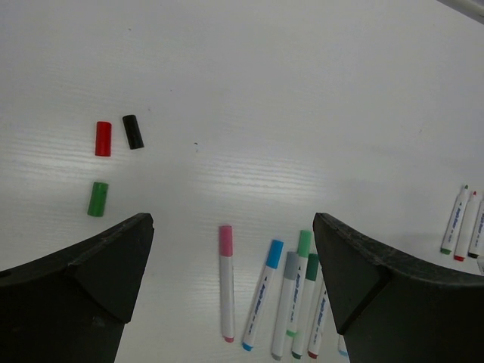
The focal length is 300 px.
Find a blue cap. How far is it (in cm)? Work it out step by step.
Pixel: (276, 247)
Endpoints: (271, 267), (278, 241)
Size in pixels = √((278 - 271)² + (267 - 241)²) = 27 px
Real size ≈ 3.0 cm
Distance from the camera = focal length · real size / size in pixels = 300 · 3.0 / 27 = 33.3 cm
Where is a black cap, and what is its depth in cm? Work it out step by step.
Pixel: (130, 121)
Endpoints: (128, 115), (137, 148)
Size in pixels = √((137 - 128)² + (148 - 115)²) = 34 px
Real size ≈ 3.1 cm
Distance from the camera = focal length · real size / size in pixels = 300 · 3.1 / 34 = 27.4 cm
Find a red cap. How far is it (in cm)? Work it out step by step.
Pixel: (103, 128)
Endpoints: (102, 156), (103, 121)
Size in pixels = √((103 - 102)² + (156 - 121)²) = 35 px
Real size ≈ 3.1 cm
Distance from the camera = focal length · real size / size in pixels = 300 · 3.1 / 35 = 26.6 cm
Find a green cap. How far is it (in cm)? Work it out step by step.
Pixel: (100, 188)
Endpoints: (94, 216), (101, 182)
Size in pixels = √((101 - 94)² + (216 - 182)²) = 35 px
Real size ≈ 3.0 cm
Distance from the camera = focal length · real size / size in pixels = 300 · 3.0 / 35 = 25.7 cm
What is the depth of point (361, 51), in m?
0.37
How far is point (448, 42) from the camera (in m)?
0.43
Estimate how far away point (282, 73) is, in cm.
33.0
